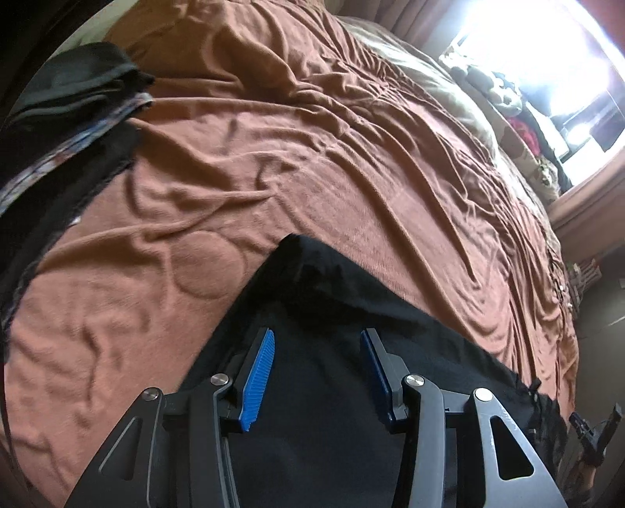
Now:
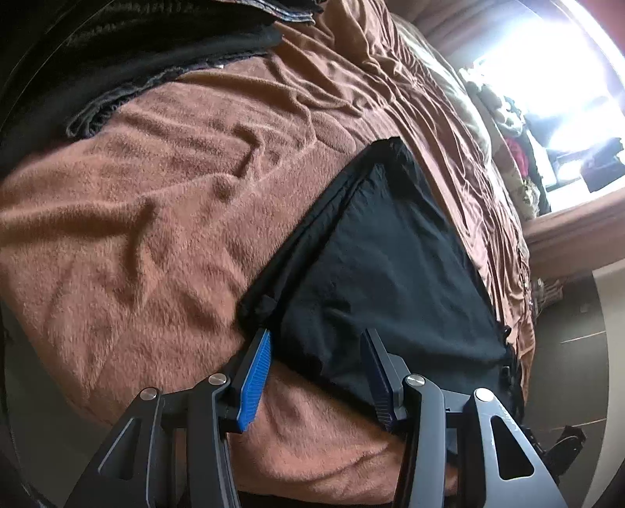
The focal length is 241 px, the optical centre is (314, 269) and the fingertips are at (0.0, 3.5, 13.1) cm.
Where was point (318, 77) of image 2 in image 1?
[193, 167]
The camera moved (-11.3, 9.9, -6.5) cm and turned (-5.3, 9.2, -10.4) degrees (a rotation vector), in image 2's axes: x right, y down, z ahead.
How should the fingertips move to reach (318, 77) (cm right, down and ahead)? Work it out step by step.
In image 1: (193, 167)
Lens distortion: too large to triangulate
Estimated depth ~ 21.0 cm
Right of the camera ~ 0.4 cm
Down from the camera ~ -21.9 cm
From the fingertips = (right, down, depth) - fingertips = (0.4, -21.9, 21.0) - (0.0, 3.5, 13.1) = (0.4, -25.4, 7.9) cm
Between the fingers? no
